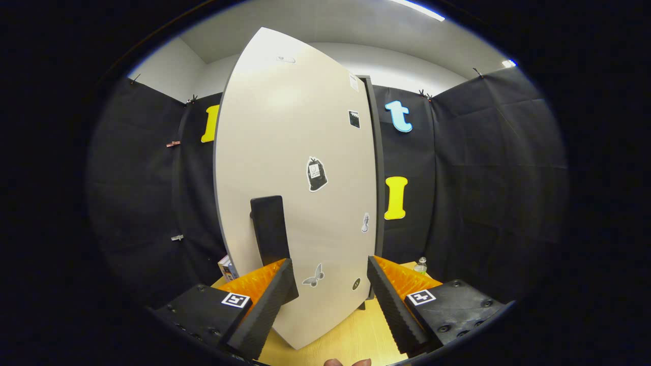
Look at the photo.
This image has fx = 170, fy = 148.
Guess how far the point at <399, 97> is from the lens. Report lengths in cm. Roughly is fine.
101

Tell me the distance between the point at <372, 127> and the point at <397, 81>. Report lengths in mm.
1134

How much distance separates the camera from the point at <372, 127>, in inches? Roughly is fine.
17

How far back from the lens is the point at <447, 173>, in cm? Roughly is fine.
99

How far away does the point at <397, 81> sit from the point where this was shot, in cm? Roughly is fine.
102

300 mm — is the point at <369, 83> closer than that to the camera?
No.

